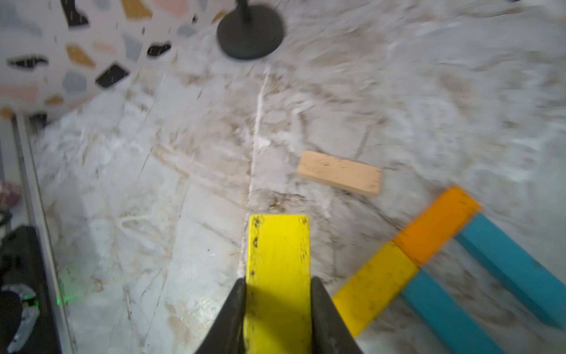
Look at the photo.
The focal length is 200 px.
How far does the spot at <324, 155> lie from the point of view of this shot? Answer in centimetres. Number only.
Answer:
22.9
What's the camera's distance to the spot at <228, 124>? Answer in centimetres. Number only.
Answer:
27.7
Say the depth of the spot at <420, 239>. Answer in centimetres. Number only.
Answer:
18.7
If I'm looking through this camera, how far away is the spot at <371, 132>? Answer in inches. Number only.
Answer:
9.8
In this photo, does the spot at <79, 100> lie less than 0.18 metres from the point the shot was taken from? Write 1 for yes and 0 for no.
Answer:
0
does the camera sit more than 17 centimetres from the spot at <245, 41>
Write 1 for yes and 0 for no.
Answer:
1
